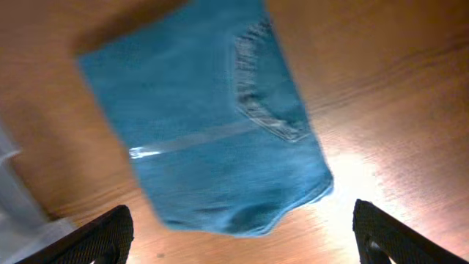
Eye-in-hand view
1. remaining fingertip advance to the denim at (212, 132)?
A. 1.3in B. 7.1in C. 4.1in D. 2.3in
B
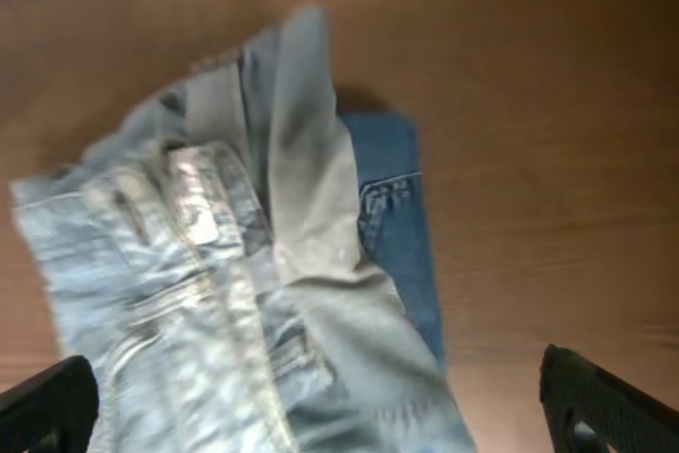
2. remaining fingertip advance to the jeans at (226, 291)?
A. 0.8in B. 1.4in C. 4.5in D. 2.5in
C
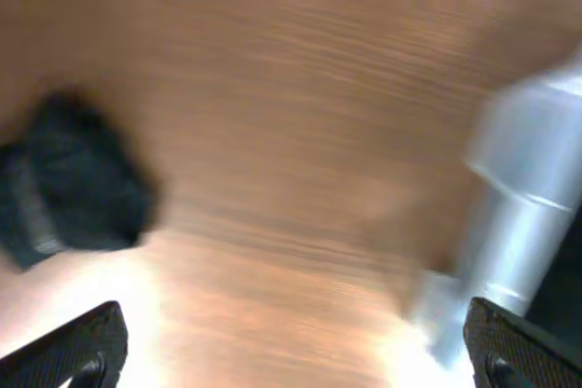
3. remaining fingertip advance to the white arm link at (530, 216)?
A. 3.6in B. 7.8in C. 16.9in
B
